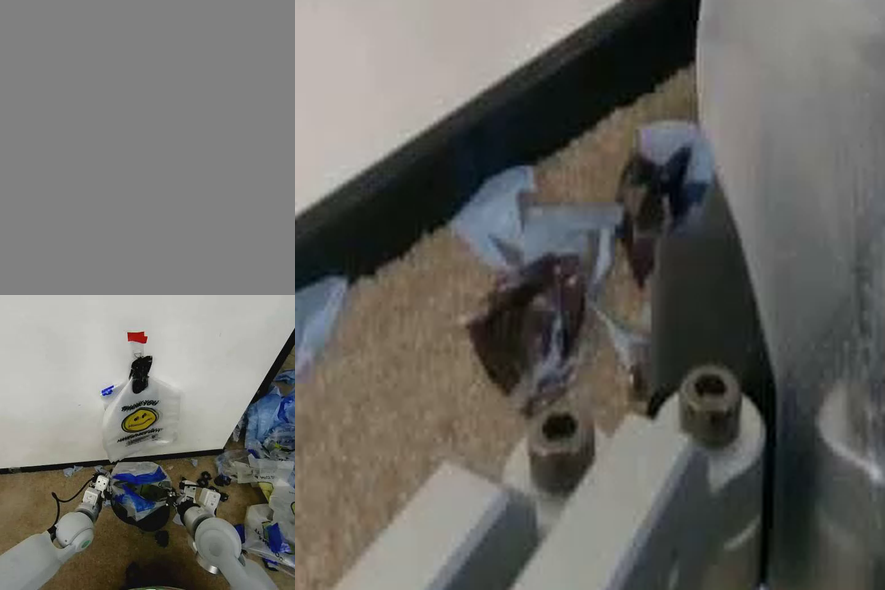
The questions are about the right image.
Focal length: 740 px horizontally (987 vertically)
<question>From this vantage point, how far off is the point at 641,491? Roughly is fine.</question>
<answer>~76 mm</answer>
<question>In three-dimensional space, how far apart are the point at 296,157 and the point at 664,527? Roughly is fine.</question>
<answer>~337 mm</answer>
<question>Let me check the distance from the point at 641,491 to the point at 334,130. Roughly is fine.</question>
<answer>~326 mm</answer>
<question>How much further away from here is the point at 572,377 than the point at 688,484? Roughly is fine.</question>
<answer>~290 mm</answer>
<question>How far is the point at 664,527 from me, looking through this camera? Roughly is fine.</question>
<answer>~75 mm</answer>
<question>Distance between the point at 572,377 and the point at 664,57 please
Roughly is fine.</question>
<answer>~138 mm</answer>
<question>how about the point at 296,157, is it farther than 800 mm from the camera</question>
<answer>no</answer>
